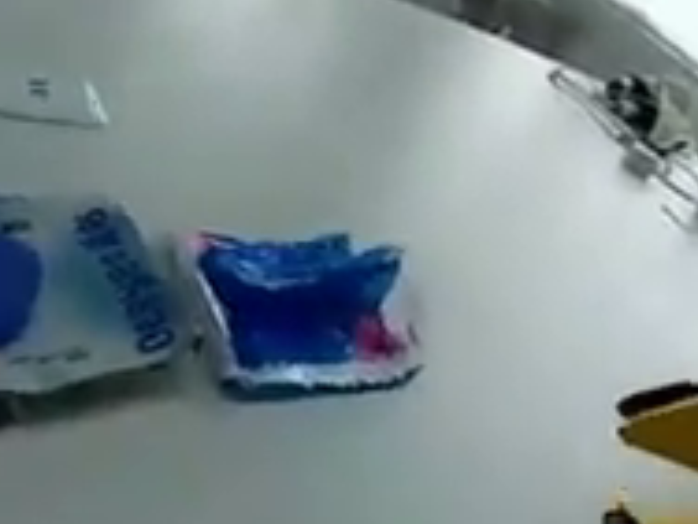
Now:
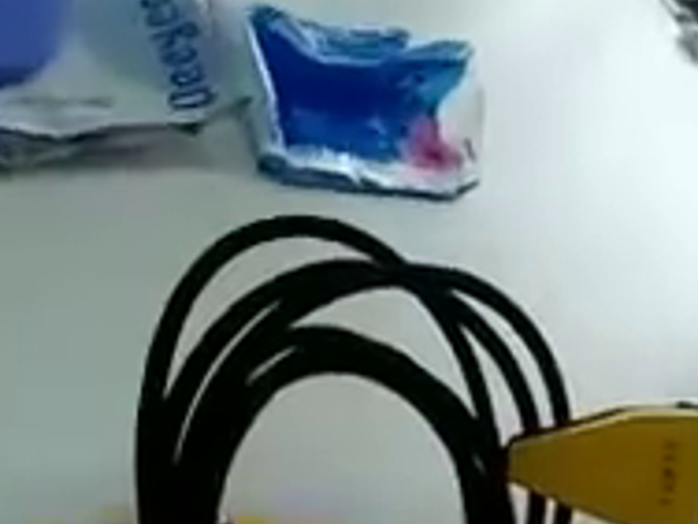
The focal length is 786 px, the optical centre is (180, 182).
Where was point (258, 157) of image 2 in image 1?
[219, 382]
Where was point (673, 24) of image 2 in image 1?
[615, 148]
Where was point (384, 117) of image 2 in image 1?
[331, 324]
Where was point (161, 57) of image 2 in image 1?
[125, 308]
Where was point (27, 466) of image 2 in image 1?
out of view
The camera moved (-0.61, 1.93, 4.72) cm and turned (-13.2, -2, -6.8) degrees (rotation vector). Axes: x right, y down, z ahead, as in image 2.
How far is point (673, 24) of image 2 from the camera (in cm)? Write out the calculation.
In image 1: (615, 148)
Lens distortion: too large to triangulate
Depth by eye ≈ 101.8 cm
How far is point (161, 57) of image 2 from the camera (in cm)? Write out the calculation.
In image 1: (125, 308)
Lens distortion: small
With the camera's turn undone = (125, 308) rotated by (13.2, 2, 6.8) degrees = (149, 120)
Disparity in y = 120 − 57 = 63 px
Pixels from centre = 120 − 182 = -62 px
Depth = (focal length × move down − pixels from centre × move ahead) ÷ disparity = (786 × 1.93 − (-62) × 4.72) ÷ 63 = (1516.98 − (-292.64)) ÷ 63 = 1809.62 ÷ 63 = 28.7 cm
